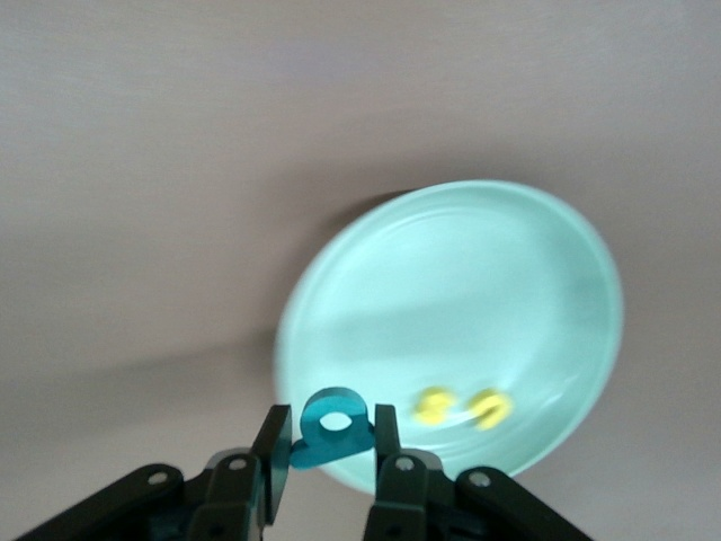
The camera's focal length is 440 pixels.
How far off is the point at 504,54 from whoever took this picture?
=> I'd estimate 221 millimetres.
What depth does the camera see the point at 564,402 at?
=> The point at 564,402 sits about 278 millimetres away.
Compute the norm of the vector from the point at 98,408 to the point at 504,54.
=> Estimated: 292 millimetres.
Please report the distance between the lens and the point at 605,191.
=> 255 millimetres.
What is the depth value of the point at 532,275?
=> About 257 millimetres.
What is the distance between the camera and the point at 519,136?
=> I'd say 236 millimetres.
